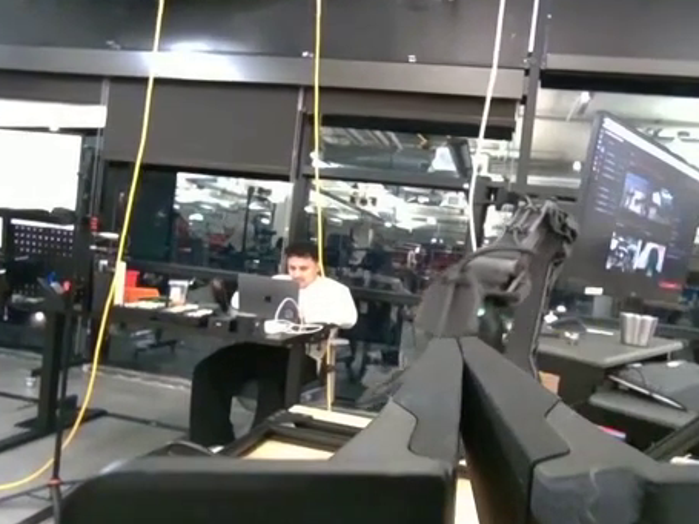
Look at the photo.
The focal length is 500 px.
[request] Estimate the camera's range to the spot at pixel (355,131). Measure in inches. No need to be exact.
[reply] Approximately 136 inches.
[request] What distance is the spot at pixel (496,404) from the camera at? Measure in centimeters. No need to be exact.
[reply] Approximately 7 centimeters.
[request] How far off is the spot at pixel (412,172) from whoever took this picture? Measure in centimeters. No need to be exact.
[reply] Approximately 340 centimeters.
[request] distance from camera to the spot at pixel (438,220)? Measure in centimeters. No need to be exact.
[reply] Approximately 345 centimeters.
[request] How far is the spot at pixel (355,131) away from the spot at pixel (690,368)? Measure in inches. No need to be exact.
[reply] Approximately 106 inches.
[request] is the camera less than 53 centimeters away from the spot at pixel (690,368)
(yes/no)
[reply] No.
